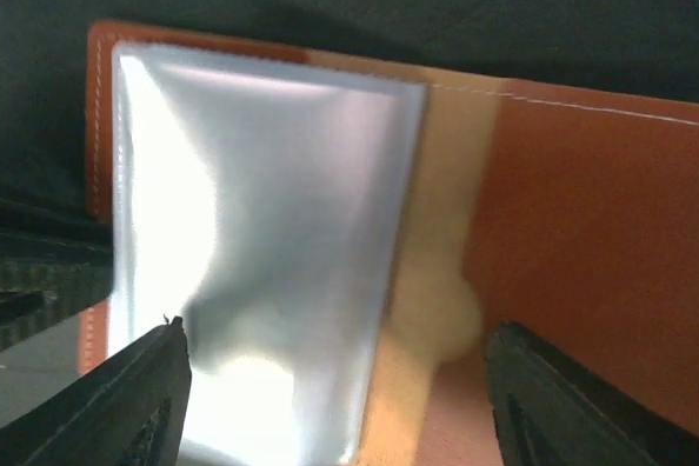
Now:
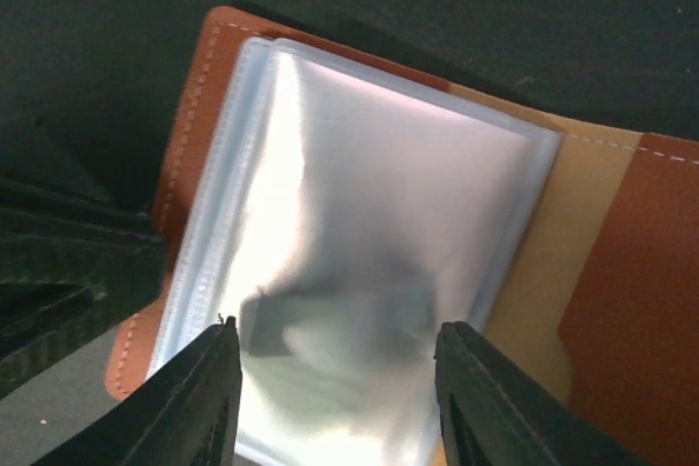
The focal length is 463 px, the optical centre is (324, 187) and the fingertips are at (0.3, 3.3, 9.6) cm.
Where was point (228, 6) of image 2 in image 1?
[109, 19]
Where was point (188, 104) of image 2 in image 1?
[89, 111]
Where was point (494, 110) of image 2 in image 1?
[354, 73]
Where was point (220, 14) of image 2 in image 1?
[100, 29]
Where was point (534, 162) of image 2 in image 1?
[407, 117]
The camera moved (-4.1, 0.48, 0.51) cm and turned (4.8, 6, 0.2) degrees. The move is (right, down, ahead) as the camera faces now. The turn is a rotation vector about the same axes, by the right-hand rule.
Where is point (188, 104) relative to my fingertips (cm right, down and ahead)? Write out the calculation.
Same point in image 1: (89, 111)
Lens distortion: small
Corrected for the turn = (89, 111) rotated by (-4.8, -6, -0.2) degrees = (27, 148)
Shift in x = 27 - 188 = -161 px
Pixels from centre = 27 - 324 = -297 px
Depth = (focal length * move right - pixels from centre * move ahead) / shift = (463 * (-4.1) - (-297) * 0.51) / (-161) = (-1898.3 - (-151.47)) / (-161) = -1746.83 / (-161) = 10.8 cm
Right of the camera = (x - centre x) * depth / focal length = (188 - 324) * 10.8 / 463 = -3.2 cm
Down from the camera = (y - centre y) * depth / focal length = (104 - 187) * 10.8 / 463 = -1.9 cm
From the fingertips = (right, down, depth) - fingertips = (-3.2, -1.9, 10.8) - (0.3, 3.3, 9.6) = (-3.5, -5.2, 1.2) cm
Between the fingers? no
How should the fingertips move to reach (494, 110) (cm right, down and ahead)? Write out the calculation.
Same point in image 1: (354, 73)
Lens distortion: small
Corrected for the turn = (354, 73) rotated by (-4.8, -6, -0.2) degrees = (305, 114)
Shift in x = 305 - 494 = -189 px
Pixels from centre = 305 - 324 = -19 px
Depth = (focal length * move right - pixels from centre * move ahead) / shift = (463 * (-4.1) - (-19) * 0.51) / (-189) = (-1898.3 - (-9.69)) / (-189) = -1888.61 / (-189) = 10.0 cm
Right of the camera = (x - centre x) * depth / focal length = (494 - 324) * 10.0 / 463 = 3.7 cm
Down from the camera = (y - centre y) * depth / focal length = (110 - 187) * 10.0 / 463 = -1.7 cm
From the fingertips = (right, down, depth) - fingertips = (3.7, -1.7, 10.0) - (0.3, 3.3, 9.6) = (3.4, -5.0, 0.4) cm
Between the fingers? no
